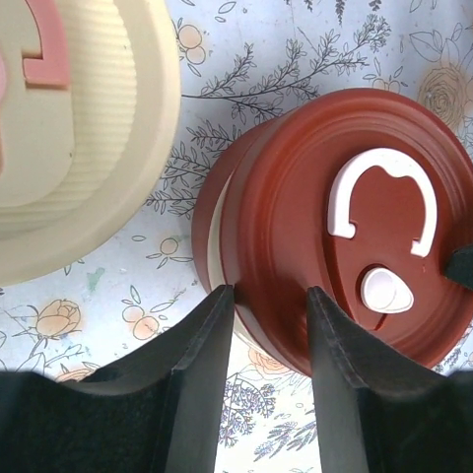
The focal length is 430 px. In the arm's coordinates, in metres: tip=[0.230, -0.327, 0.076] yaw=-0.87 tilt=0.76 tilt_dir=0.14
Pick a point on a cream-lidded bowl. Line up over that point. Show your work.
Cream-lidded bowl: pixel (18, 91)
Where the gripper would land: (270, 294)
Offset right in the picture: about -0.070 m
Offset up in the picture: about 0.066 m
Picture right, in the arm's axes = (cos(yaw), sin(yaw)) = (cos(-0.87), sin(-0.87)) = (0.645, -0.764)
Picture up, in the arm's axes = (-sin(yaw), cos(yaw)) = (0.764, 0.645)
Move = offset right * picture right + offset up * picture up = -0.070 * (0.645, -0.764) + 0.066 * (0.764, 0.645) = (0.005, 0.096) m
Goal = tip + move = (0.230, -0.327) + (0.005, 0.096) = (0.235, -0.231) m
Distance to move = sqrt(0.005^2 + 0.096^2) = 0.096 m
Already lined up (within 0.02 m)? 0.096 >= 0.02, so no
